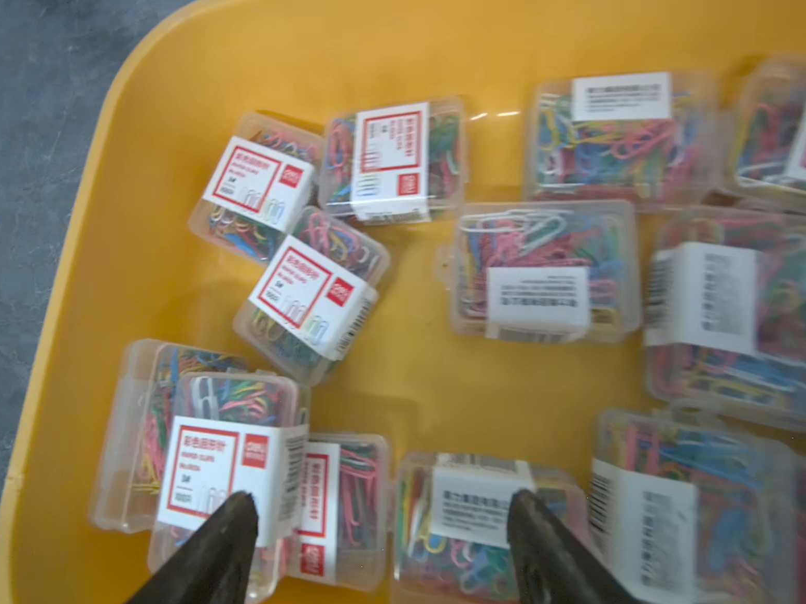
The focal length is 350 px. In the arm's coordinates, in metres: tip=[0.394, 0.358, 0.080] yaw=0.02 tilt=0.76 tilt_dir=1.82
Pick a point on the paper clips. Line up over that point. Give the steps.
Paper clips: at (340, 501)
Spot straight below the gripper: (407, 480)
Offset right in the image ~ -0.026 m
Offset up in the image ~ -0.007 m
Image right, in the arm's axes = (cos(yaw), sin(yaw)) = (cos(0.02), sin(0.02)) = (1.000, 0.020)
Image up, in the arm's axes = (-sin(yaw), cos(yaw)) = (-0.020, 1.000)
Move = offset right * image right + offset up * image up = -0.026 * (1.000, 0.020) + (-0.007) * (-0.020, 1.000) = (-0.026, -0.008) m
New position = tip + move = (0.394, 0.358) + (-0.026, -0.008) = (0.368, 0.350) m
Distance to move = sqrt((-0.026)**2 + (-0.008)**2) = 0.027 m
Lined up before moving (within 0.02 m)? 0.027 >= 0.02, so no
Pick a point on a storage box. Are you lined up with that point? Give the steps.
Storage box: at (56, 376)
Spot straight below the gripper: (407, 480)
Offset right in the image ~ -0.127 m
Offset up in the image ~ 0.036 m
Image right, in the arm's axes = (cos(yaw), sin(yaw)) = (cos(0.02), sin(0.02)) = (1.000, 0.020)
Image up, in the arm's axes = (-sin(yaw), cos(yaw)) = (-0.020, 1.000)
Move = offset right * image right + offset up * image up = -0.127 * (1.000, 0.020) + 0.036 * (-0.020, 1.000) = (-0.128, 0.033) m
New position = tip + move = (0.394, 0.358) + (-0.128, 0.033) = (0.266, 0.391) m
Distance to move = sqrt((-0.128)**2 + 0.033**2) = 0.132 m
Lined up (within 0.02 m)? 0.132 >= 0.02, so no
